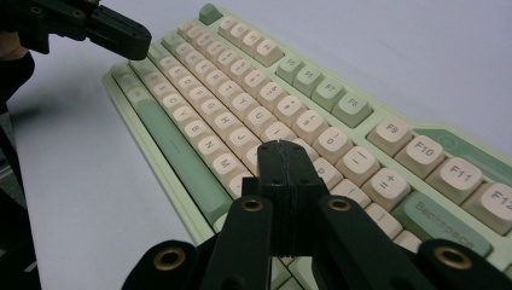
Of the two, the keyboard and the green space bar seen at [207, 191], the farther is the keyboard.
